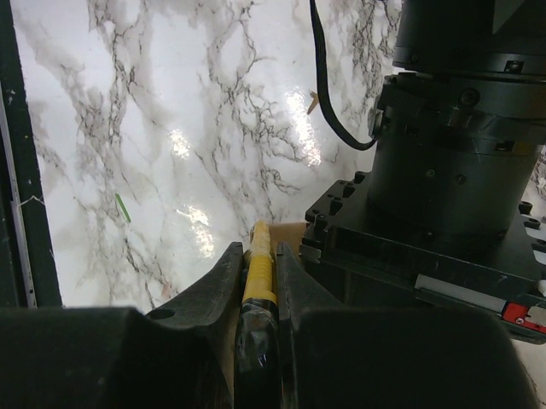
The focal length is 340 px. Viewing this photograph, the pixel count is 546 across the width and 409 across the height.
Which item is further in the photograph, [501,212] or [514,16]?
[501,212]

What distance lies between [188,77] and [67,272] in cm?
19.8

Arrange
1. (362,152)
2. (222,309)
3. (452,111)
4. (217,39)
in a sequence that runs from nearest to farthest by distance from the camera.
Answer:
(222,309) < (452,111) < (362,152) < (217,39)

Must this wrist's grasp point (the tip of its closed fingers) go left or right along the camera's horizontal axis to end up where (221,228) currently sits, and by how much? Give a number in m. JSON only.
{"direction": "left", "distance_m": 0.038}

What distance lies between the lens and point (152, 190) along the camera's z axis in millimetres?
283

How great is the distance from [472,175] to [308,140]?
175mm

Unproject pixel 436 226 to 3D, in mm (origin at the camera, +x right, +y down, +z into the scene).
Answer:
(58, 7, 121)

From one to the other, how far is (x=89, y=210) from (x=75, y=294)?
72mm

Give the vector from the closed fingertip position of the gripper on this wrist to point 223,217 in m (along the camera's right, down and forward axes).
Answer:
(-0.037, -0.010, 0.126)

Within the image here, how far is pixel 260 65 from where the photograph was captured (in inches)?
11.22

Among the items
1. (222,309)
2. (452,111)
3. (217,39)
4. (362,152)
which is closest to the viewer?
(222,309)

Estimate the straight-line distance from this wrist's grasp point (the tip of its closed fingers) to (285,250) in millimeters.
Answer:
19

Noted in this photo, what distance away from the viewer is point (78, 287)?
28.1cm

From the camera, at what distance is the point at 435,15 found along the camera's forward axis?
0.330ft

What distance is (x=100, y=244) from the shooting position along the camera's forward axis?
283mm

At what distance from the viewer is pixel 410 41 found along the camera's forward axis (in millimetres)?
111

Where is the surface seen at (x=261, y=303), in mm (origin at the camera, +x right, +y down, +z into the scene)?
(-4, 27, 91)

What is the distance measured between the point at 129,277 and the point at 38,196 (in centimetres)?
11.3

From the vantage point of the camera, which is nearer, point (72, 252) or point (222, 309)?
point (222, 309)

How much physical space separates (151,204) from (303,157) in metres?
0.133

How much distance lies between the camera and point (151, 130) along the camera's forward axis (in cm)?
28.9

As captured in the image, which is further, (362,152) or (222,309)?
(362,152)

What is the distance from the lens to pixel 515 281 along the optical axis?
0.107 meters

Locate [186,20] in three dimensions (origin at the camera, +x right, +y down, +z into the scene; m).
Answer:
(-0.079, -0.165, 0.296)

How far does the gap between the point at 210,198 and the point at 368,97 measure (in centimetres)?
15.4

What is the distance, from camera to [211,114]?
11.22 inches

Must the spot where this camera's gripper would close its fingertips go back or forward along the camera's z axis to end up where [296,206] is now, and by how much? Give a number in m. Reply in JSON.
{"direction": "forward", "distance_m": 0.121}
